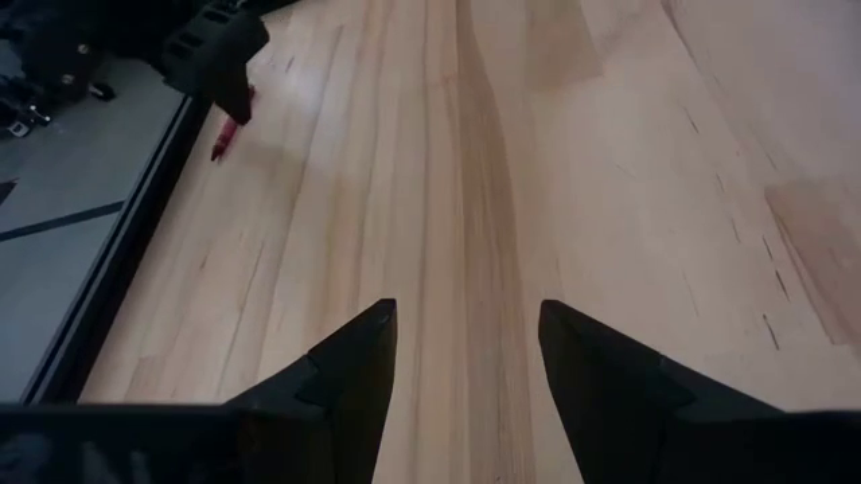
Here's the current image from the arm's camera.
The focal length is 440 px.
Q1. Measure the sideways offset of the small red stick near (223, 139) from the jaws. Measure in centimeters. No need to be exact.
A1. 19 to the left

